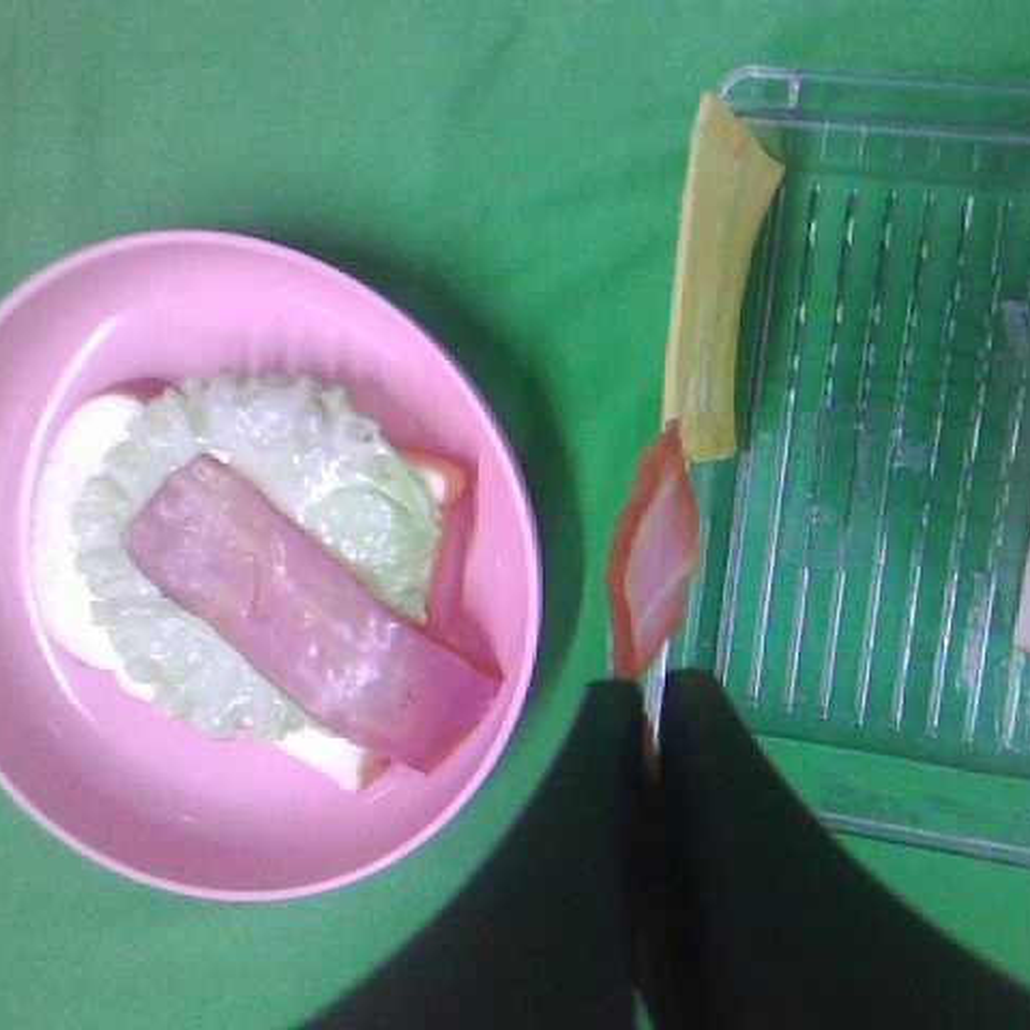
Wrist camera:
Suppose a robot must pull the plate at (189, 814), not push it, so it ends up further off-centre in the image. Which side of the plate at (189, 814) should the gripper hold, left or right?
Left
If someone accidentally deleted half the image and the part of the plate at (189, 814) survived, which half went, left or right?
Right
